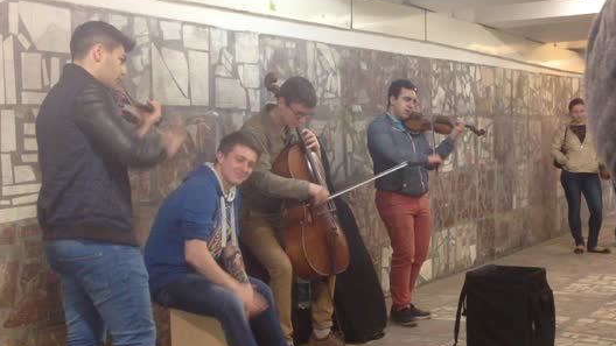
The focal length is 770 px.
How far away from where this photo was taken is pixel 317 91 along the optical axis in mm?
5177

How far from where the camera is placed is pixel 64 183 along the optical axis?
2953 millimetres

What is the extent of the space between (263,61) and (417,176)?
4.15ft

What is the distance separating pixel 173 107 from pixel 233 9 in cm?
79

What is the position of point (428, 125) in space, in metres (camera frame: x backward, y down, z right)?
(-5.08, -0.31, 0.79)

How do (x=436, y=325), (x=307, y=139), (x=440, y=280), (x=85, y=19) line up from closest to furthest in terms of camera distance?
(x=85, y=19) → (x=307, y=139) → (x=436, y=325) → (x=440, y=280)

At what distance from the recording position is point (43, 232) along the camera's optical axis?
10.00 ft

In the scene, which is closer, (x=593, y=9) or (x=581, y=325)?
(x=581, y=325)

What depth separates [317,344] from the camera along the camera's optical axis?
14.5 ft

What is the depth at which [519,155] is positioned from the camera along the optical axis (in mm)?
8364

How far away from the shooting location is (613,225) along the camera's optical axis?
9.89m

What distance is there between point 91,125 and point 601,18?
252cm

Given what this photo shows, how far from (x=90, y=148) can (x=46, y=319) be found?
3.10 feet

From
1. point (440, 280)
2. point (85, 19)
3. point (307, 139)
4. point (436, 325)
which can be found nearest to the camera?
point (85, 19)

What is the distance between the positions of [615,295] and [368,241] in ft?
6.30

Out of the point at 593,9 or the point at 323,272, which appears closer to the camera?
the point at 323,272

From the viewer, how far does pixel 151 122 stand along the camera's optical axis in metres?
3.27

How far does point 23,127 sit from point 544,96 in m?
7.03

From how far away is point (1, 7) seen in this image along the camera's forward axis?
3255mm

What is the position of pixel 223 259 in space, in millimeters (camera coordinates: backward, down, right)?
(-3464, 387, -379)

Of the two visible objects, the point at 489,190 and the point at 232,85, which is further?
the point at 489,190

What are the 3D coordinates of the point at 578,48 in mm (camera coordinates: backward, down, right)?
(-10338, -1676, 3627)

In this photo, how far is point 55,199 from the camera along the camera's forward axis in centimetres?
297
